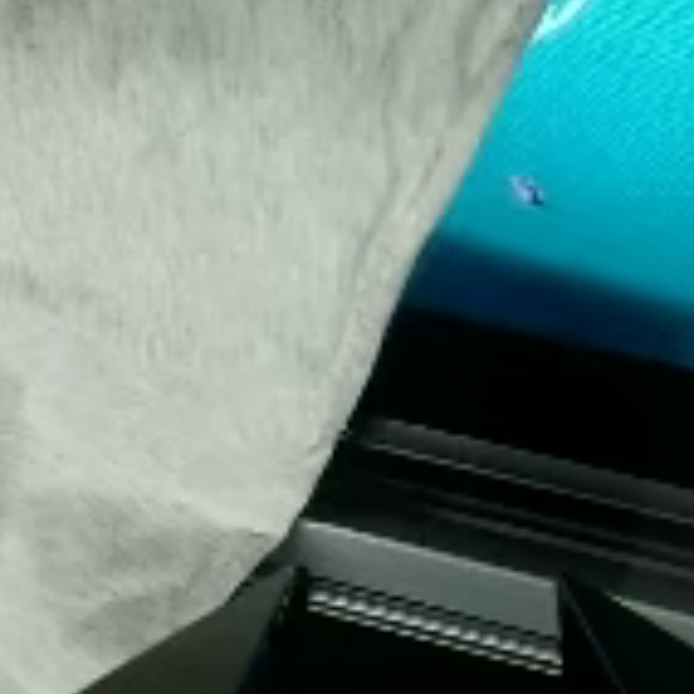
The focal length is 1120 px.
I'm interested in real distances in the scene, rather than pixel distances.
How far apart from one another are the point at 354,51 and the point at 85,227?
0.112 m

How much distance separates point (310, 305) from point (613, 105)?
11.4 centimetres

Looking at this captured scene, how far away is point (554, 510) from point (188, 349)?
13.9 cm

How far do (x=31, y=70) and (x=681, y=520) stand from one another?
0.254 meters

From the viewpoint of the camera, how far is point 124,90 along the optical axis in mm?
322

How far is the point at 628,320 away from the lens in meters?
0.341

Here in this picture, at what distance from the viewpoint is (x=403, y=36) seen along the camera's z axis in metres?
0.291

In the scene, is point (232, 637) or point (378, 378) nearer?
point (232, 637)

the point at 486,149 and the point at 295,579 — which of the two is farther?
the point at 486,149

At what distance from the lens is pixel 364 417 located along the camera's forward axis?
0.393 metres

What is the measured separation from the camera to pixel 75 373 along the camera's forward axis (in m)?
0.401

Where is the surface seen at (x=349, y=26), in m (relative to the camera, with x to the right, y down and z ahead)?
(0.001, -0.083, 0.292)

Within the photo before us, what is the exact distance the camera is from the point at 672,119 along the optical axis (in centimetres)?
29.3

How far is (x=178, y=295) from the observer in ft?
1.201

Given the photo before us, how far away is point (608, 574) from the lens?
1.262ft

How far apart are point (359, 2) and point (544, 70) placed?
0.168ft

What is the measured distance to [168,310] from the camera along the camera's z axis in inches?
14.60

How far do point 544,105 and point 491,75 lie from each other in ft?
0.060

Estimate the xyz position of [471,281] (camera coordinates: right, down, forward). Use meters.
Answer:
(0.038, -0.020, 0.344)

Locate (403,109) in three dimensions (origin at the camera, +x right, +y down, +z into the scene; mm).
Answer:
(15, -64, 304)

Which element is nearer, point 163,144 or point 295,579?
point 295,579
